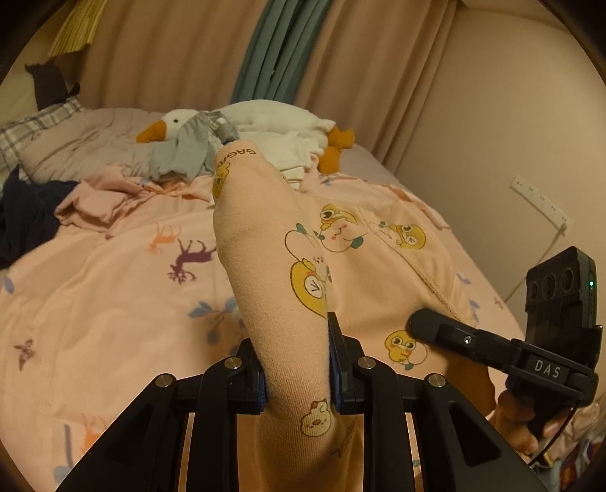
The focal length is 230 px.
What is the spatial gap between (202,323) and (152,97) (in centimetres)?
135.1

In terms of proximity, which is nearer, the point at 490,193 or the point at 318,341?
the point at 318,341

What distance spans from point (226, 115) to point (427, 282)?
933 mm

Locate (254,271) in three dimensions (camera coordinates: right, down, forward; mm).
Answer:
(-19, 5, 93)

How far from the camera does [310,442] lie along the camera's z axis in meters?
0.070

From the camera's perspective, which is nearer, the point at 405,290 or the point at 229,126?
the point at 405,290

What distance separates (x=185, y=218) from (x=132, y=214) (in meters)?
0.142

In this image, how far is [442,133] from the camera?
4.007 feet

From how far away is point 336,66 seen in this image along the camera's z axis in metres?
1.016

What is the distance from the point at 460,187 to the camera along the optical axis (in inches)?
45.64

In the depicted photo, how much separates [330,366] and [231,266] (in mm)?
58

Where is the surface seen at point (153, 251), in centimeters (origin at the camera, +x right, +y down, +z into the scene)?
(-27.5, -1.6, 36.8)

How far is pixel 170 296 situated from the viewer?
1.033ft

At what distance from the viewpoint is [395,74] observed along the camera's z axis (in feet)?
3.630

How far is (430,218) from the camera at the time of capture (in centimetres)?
85.6

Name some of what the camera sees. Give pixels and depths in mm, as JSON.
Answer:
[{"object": "bed", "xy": [113, 296], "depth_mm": 268}, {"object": "peach garment", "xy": [265, 246], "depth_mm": 99}, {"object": "white goose toy", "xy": [265, 117], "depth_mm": 750}, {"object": "gray garment", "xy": [181, 147], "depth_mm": 526}]

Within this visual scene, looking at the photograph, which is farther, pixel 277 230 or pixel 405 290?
pixel 405 290

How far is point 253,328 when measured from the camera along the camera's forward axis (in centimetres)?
8.3
